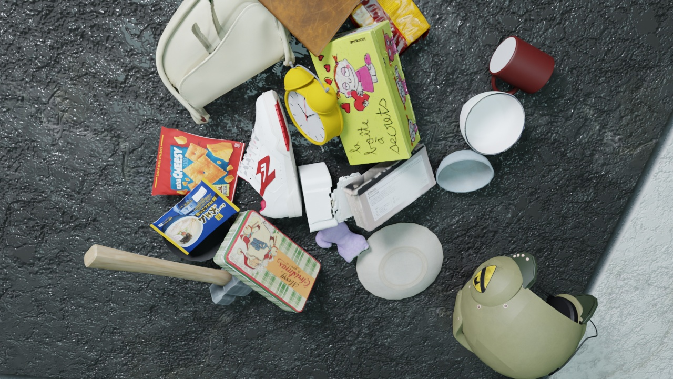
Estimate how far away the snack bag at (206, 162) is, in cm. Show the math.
Endpoints: (155, 161), (237, 174)
Physical size ≈ 14.9 cm
Size in pixels = sqrt((237 - 155)^2 + (174 - 161)^2) = 83 px
Focal length ≈ 480 px
Depth = focal length * physical size / size in pixels = 480 * 14.9 / 83 = 86.2 cm
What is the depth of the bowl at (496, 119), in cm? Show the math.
Endpoints: (459, 123), (525, 123)
Physical size ≈ 12.2 cm
Size in pixels = 525 - 459 = 66 px
Depth = focal length * physical size / size in pixels = 480 * 12.2 / 66 = 88.7 cm
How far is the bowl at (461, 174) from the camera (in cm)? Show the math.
Endpoints: (436, 172), (494, 172)
Physical size ≈ 11.2 cm
Size in pixels = 494 - 436 = 58 px
Depth = focal length * physical size / size in pixels = 480 * 11.2 / 58 = 92.7 cm
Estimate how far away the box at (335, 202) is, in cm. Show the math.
Endpoints: (323, 162), (323, 229)
Physical size ≈ 12.4 cm
Size in pixels = 229 - 162 = 67 px
Depth = focal length * physical size / size in pixels = 480 * 12.4 / 67 = 88.8 cm
